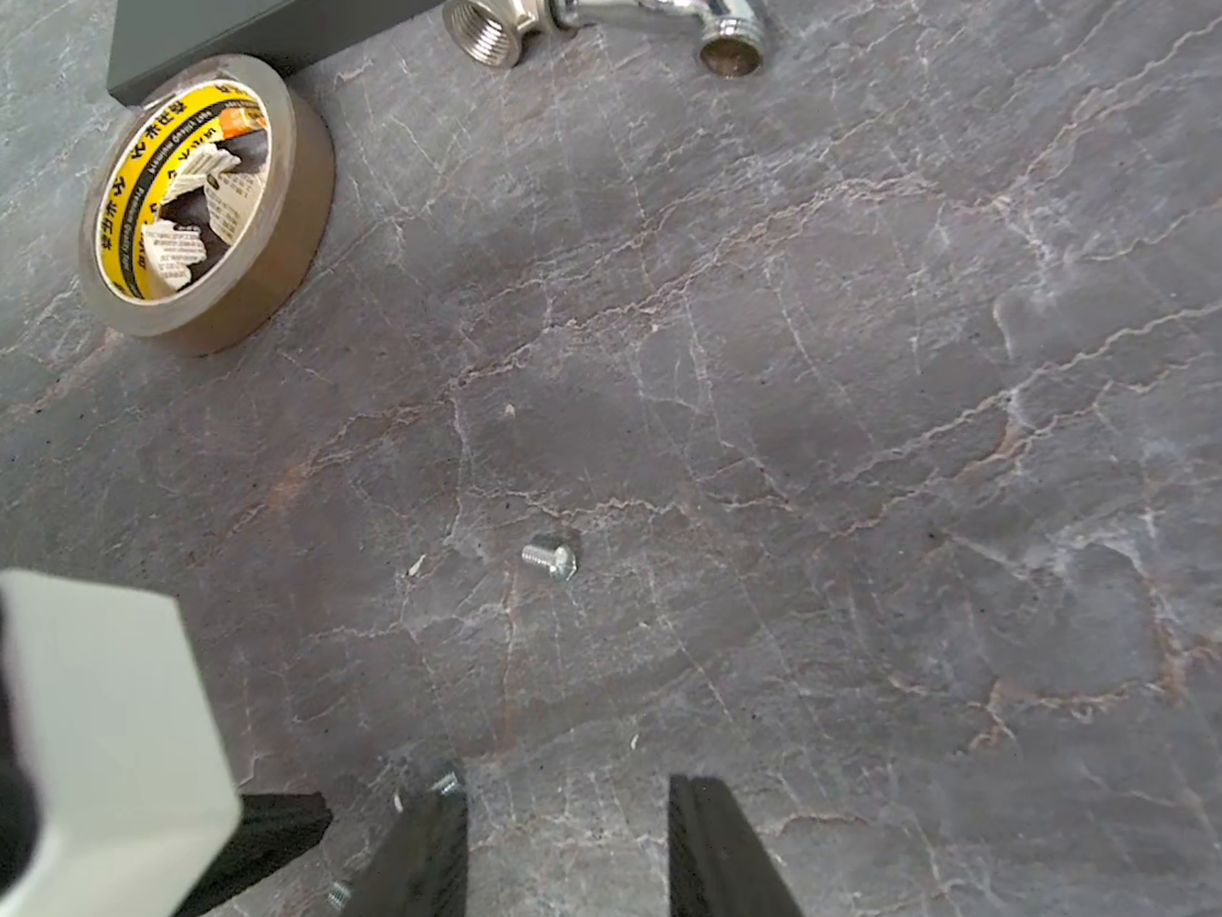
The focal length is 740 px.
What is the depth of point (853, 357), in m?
0.18
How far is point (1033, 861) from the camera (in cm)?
13.8
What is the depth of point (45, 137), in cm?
34.1
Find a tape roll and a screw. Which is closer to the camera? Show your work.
Tape roll: at (199, 248), depth: about 26.5 cm
Screw: at (549, 554), depth: about 18.6 cm
Comparison: 18.6 < 26.5
Answer: screw
